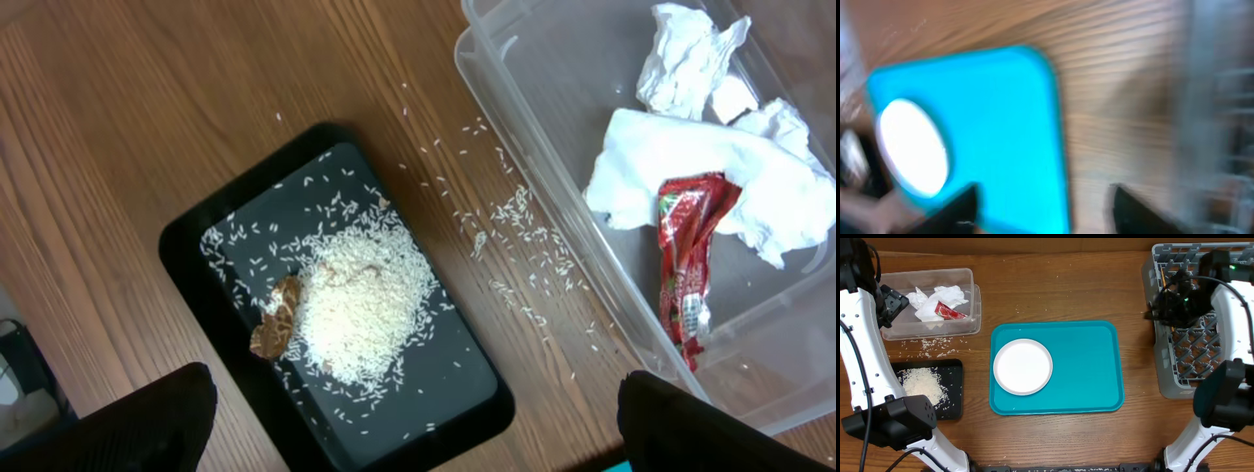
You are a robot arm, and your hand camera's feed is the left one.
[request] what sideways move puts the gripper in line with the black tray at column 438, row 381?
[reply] 0.016 m to the right
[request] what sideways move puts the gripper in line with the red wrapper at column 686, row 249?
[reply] 0.188 m to the right
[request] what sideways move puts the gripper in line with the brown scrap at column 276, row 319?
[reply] 0.118 m to the left
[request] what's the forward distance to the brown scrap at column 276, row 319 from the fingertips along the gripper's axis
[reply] roughly 0.213 m
